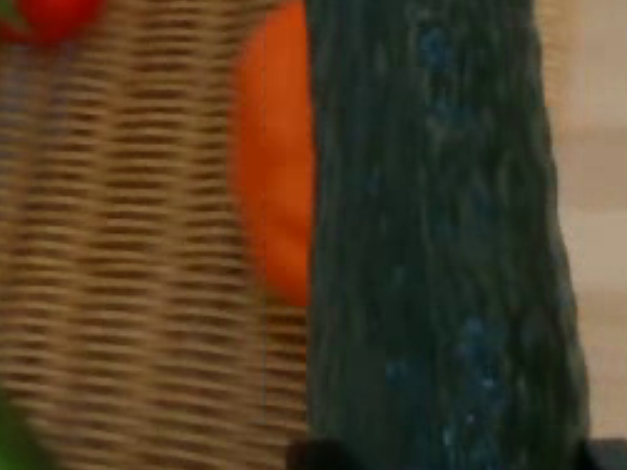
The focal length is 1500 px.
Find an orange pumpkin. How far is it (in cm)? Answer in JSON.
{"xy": [272, 123], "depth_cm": 35.3}
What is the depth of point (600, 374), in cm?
38.1
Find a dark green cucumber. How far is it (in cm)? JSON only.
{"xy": [444, 339], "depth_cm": 16.8}
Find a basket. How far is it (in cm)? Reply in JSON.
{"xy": [113, 304], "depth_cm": 43.8}
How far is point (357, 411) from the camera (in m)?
0.176
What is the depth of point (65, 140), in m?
0.467
